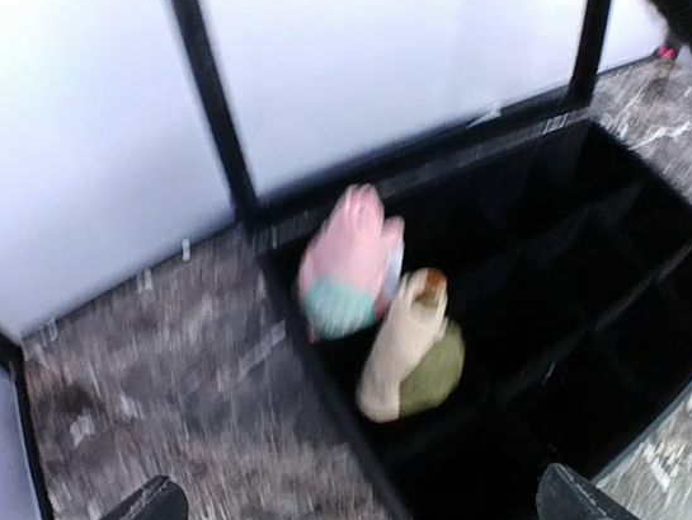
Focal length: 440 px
**The point at (182, 216) and the point at (542, 42): which one is nearer to the camera?**
The point at (182, 216).

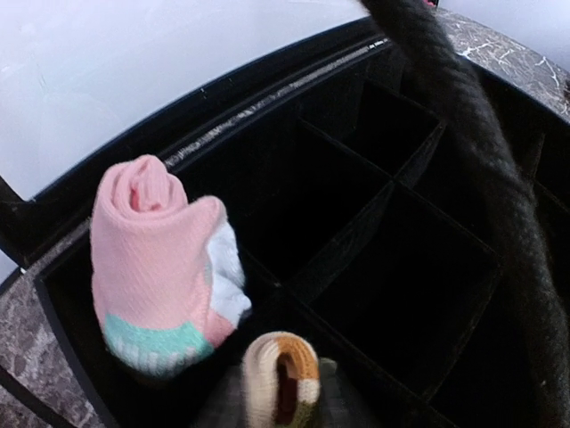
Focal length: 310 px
**The point at (199, 374) and the point at (225, 34): which one is nearer to the camera?**
The point at (199, 374).

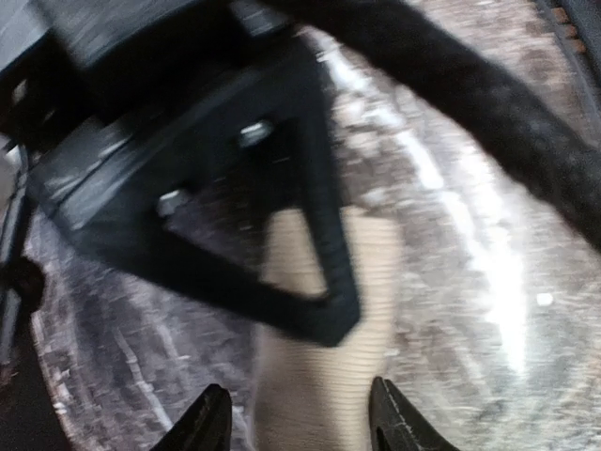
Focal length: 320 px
**The point at (141, 381) and the point at (219, 294): which one is nearer to the camera?**
The point at (219, 294).

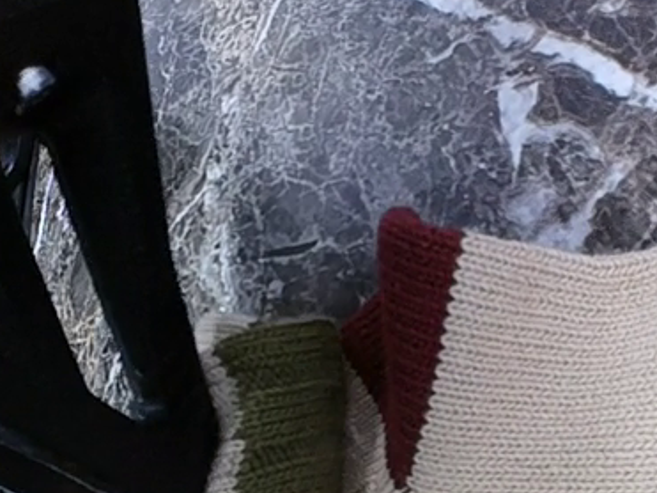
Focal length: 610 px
**The point at (420, 288) and the point at (270, 254): which one is nearer to the camera?**
The point at (420, 288).

